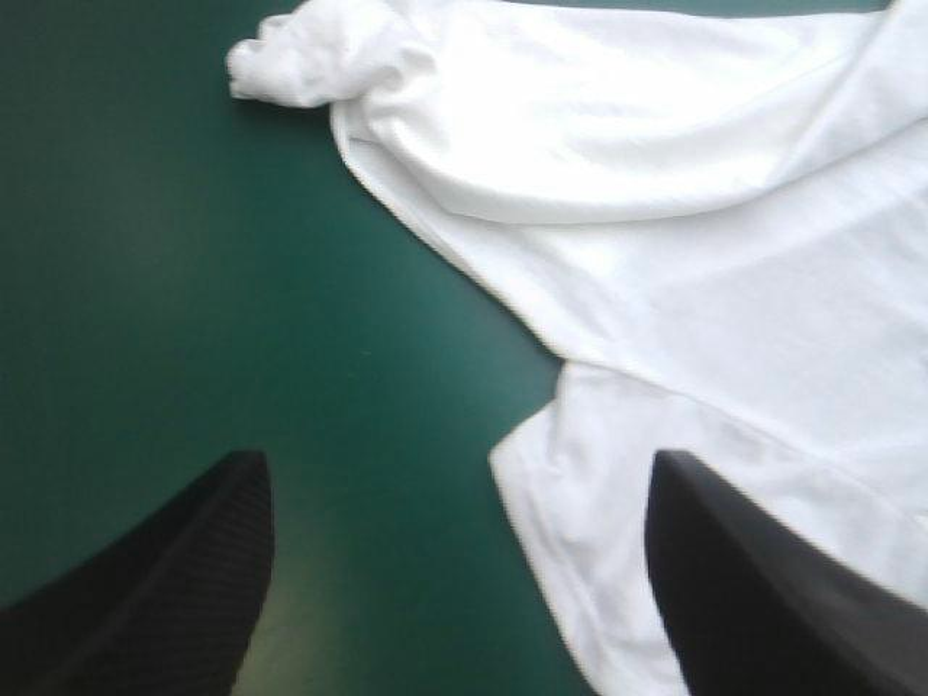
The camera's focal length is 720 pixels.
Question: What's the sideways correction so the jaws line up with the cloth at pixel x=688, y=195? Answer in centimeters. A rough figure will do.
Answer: Right: 11 centimeters

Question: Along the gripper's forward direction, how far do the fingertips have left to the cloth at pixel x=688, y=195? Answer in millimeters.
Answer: Approx. 252 millimeters

